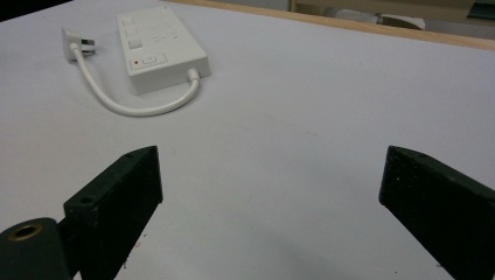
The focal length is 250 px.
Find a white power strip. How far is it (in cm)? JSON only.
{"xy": [164, 51], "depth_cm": 29.0}
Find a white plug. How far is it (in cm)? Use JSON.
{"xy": [71, 37], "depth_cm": 32.2}
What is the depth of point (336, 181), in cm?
17.8
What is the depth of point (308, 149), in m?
0.201
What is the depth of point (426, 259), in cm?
13.8
